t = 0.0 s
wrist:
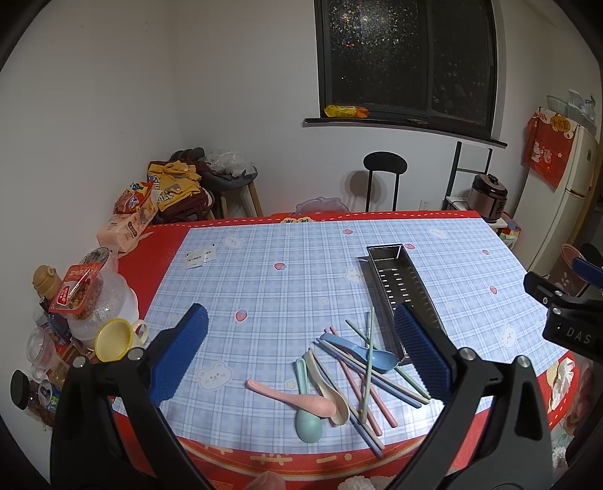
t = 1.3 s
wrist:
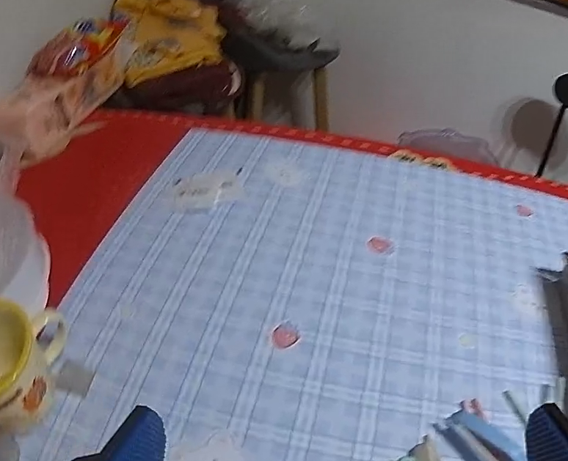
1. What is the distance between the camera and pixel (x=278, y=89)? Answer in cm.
137.1 cm
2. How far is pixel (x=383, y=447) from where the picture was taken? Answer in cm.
32.6 cm
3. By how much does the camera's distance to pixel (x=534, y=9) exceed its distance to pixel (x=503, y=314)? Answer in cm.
60.0 cm
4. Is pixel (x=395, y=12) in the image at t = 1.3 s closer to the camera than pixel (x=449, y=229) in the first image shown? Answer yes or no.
no
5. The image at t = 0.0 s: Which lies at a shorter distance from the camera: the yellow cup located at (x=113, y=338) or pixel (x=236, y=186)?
the yellow cup located at (x=113, y=338)
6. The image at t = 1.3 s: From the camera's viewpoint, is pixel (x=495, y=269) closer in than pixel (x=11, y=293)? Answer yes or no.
no
